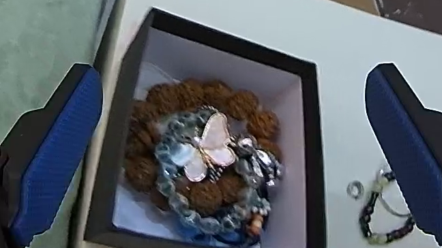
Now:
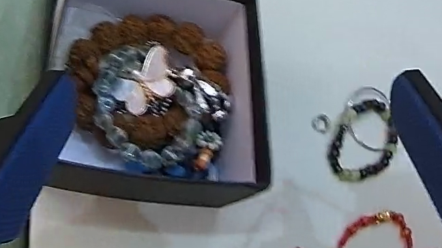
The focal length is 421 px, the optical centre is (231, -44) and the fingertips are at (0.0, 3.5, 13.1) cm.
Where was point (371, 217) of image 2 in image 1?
out of view
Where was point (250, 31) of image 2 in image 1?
[307, 104]
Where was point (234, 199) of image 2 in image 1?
out of view
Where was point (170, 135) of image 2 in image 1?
[226, 201]
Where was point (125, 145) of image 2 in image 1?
[186, 212]
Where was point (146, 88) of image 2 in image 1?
[206, 155]
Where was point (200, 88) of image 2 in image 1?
[257, 157]
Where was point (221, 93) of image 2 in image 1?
[274, 161]
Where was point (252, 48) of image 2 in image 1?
[310, 122]
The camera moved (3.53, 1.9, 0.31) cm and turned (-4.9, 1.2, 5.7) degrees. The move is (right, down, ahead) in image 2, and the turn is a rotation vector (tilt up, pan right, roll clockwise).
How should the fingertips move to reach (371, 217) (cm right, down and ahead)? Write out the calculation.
Match in image 1: out of view, so can't triangulate
Depth ≈ 22.2 cm
Right of the camera ≈ 9.0 cm
Down from the camera ≈ 16.9 cm
From the fingertips = (right, down, depth) - fingertips = (9.0, 16.9, 22.2) - (0.0, 3.5, 13.1) = (9.0, 13.4, 9.1) cm
Is that point where the fingertips would close? no
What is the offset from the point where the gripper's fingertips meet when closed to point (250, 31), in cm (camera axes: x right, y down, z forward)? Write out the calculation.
Match in image 1: (307, 104)
Lens distortion: too large to triangulate
Depth ≈ 22.7 cm
Right of the camera = (x - centre x) × depth / focal length = (250 - 231) × 22.7 / 421 = 1.0 cm
Down from the camera = (y - centre y) × depth / focal length = (31 - (-44)) × 22.7 / 421 = 4.0 cm
From the fingertips = (right, down, depth) - fingertips = (1.0, 4.0, 22.7) - (0.0, 3.5, 13.1) = (1.0, 0.5, 9.6) cm
Is that point where the fingertips would close? no
